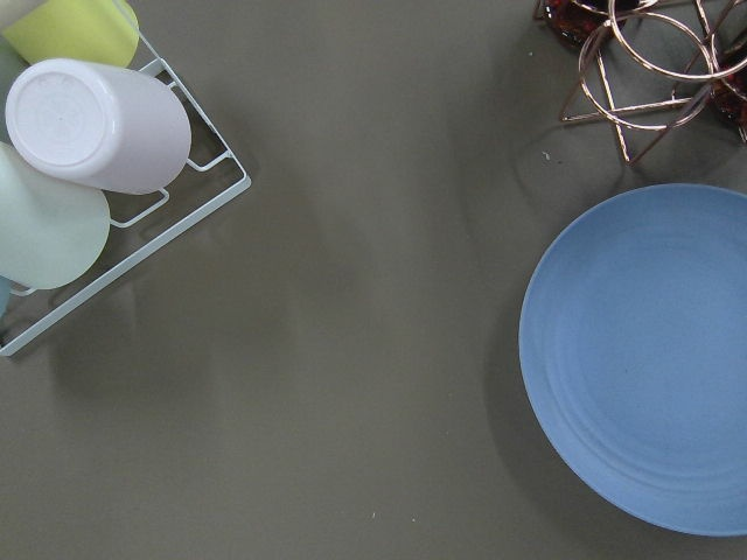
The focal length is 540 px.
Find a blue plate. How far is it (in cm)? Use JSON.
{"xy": [634, 327], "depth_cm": 38.1}
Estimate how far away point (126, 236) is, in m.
0.418
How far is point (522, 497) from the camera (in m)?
0.363
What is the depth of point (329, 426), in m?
0.381
